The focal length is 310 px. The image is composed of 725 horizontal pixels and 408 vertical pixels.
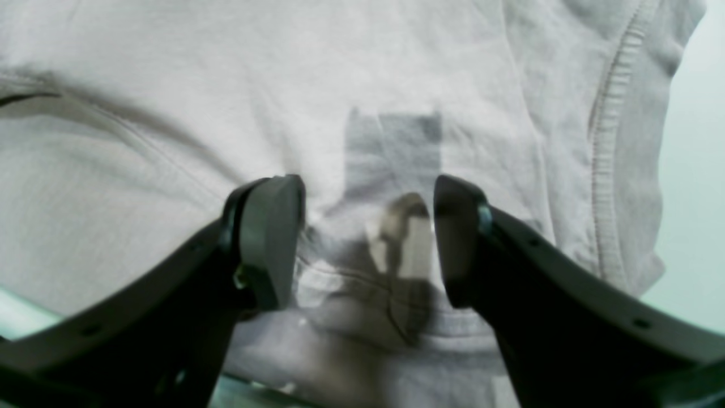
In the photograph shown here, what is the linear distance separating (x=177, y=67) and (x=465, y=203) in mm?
137

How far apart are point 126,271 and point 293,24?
125mm

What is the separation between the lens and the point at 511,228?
0.260ft

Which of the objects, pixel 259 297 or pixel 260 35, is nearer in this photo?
pixel 259 297

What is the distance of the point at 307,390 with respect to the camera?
0.135 metres

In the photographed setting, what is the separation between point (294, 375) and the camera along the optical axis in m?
0.135

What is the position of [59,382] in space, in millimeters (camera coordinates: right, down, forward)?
(-43, 25, 42)

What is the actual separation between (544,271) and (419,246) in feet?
0.205

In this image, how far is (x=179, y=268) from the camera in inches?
2.69

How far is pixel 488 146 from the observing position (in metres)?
0.147

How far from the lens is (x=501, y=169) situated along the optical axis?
0.148 meters

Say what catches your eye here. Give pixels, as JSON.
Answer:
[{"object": "fabric", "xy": [169, 114]}]

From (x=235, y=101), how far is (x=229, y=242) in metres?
0.087

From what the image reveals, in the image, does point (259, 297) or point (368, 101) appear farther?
point (368, 101)

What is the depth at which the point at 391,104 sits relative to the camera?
14.5cm

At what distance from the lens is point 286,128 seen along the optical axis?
0.140 m

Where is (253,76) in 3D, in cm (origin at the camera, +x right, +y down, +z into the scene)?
(-5.0, -5.8, 14.2)
